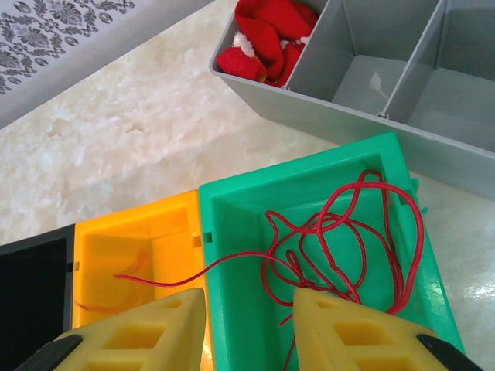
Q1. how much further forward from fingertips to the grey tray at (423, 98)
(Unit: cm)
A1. 15.7 centimetres

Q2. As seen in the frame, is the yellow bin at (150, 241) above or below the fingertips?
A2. above

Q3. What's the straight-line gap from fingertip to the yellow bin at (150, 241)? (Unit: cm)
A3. 22.9 centimetres

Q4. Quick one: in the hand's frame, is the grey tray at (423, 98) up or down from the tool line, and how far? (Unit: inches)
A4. 1.4 inches up

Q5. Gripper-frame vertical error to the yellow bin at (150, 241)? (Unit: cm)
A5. 10.5 centimetres down

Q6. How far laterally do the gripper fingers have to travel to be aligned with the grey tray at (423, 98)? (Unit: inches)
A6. 5.0 inches right

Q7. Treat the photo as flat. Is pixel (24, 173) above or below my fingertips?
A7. above

